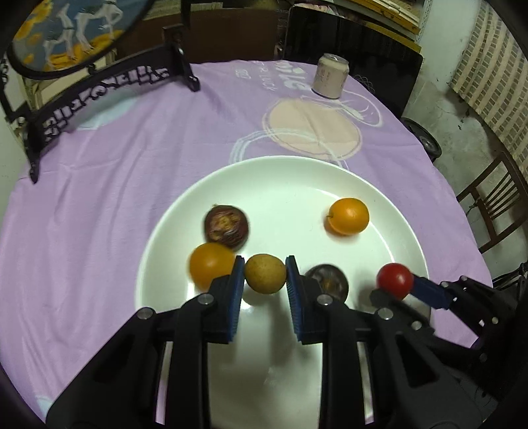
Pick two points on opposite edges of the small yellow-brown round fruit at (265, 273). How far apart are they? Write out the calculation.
Actual size ≈ 2.4 cm
Opposite edges: (265, 253), (265, 294)
Size in pixels = 294 − 253 = 41 px
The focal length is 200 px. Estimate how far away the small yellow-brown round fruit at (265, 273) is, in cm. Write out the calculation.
Distance = focal length × actual size ÷ size in pixels = 200 × 2.4 ÷ 41 = 11.7 cm
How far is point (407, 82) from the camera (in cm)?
90.0
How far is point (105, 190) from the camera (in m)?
0.19
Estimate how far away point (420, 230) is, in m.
0.21
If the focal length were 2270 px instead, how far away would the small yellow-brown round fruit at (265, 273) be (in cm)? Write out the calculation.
Distance = focal length × actual size ÷ size in pixels = 2270 × 2.4 ÷ 41 = 132.9 cm
